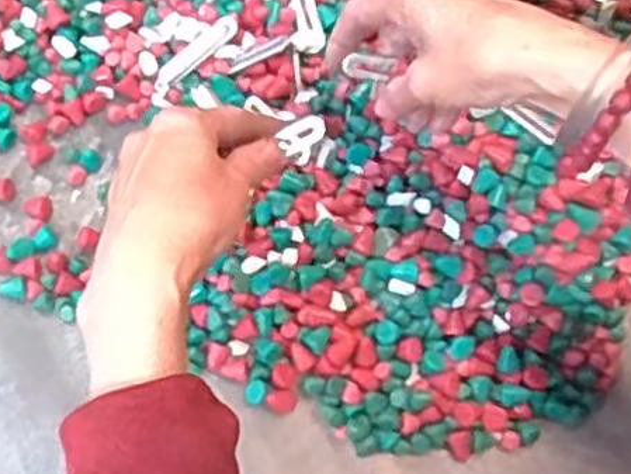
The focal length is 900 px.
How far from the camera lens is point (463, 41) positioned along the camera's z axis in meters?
0.400

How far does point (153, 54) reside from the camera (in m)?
0.561

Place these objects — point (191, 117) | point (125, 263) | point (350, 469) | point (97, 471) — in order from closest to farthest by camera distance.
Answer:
point (97, 471) → point (125, 263) → point (191, 117) → point (350, 469)

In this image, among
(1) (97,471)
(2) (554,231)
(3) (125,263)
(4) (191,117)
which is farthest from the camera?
(2) (554,231)

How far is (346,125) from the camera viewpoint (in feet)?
1.819

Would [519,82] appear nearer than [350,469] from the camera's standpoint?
Yes

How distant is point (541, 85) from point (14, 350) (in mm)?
316

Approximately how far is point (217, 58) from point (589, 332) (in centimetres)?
28.2

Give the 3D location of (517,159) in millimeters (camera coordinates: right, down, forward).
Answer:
(123, -47, 560)

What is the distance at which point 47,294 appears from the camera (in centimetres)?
51.4

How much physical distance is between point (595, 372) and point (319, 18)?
27.0cm

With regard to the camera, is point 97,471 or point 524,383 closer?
point 97,471

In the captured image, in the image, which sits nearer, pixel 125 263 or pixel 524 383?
pixel 125 263

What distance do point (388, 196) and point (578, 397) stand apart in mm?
160

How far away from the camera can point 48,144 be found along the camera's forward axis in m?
0.546

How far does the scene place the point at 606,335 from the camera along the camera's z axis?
1.789 feet

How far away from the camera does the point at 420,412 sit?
0.516 meters

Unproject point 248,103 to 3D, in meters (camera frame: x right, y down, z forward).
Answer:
(-0.042, -0.084, 0.561)

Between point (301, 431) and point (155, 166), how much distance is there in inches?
8.29

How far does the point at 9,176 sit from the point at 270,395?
0.207 metres

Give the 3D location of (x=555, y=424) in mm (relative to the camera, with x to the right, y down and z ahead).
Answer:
(138, 108, 533)

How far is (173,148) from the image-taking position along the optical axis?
1.204 ft

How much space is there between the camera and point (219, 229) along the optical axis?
0.355 m
